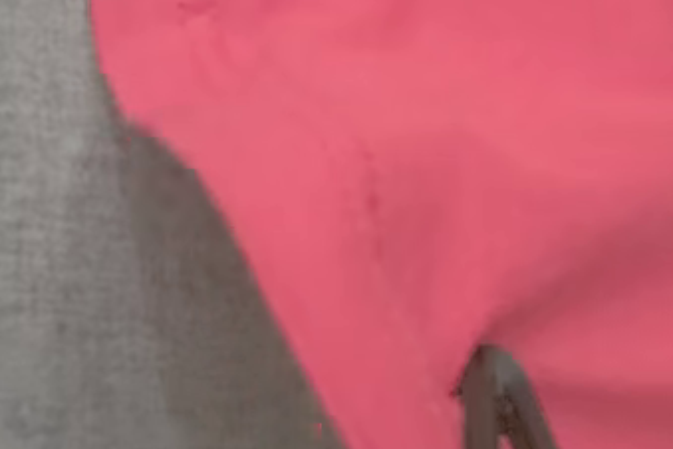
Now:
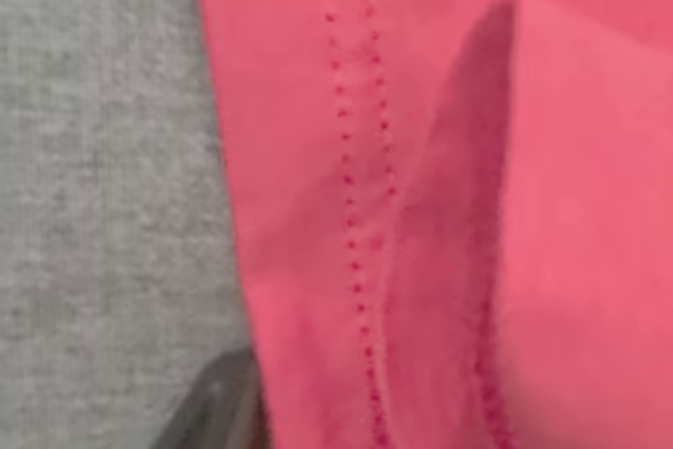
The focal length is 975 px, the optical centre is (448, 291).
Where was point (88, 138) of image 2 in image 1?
out of view
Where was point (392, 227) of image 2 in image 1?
out of view
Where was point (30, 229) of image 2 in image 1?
out of view
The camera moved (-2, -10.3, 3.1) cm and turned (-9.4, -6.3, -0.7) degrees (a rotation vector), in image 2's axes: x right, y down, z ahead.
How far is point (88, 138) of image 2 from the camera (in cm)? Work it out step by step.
In image 1: out of view, so can't triangulate
Estimated depth ≈ 8.9 cm
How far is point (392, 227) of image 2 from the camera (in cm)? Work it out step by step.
In image 1: out of view, so can't triangulate
Estimated depth ≈ 9.6 cm
